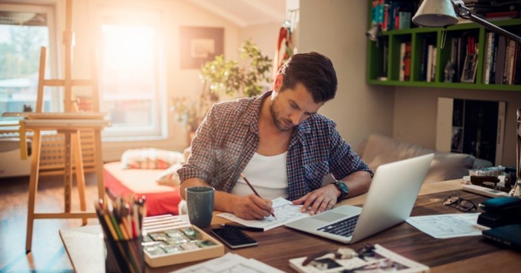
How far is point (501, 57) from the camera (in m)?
2.76
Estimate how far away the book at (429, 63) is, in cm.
323.0
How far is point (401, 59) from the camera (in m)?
3.41
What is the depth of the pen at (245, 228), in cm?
141.7
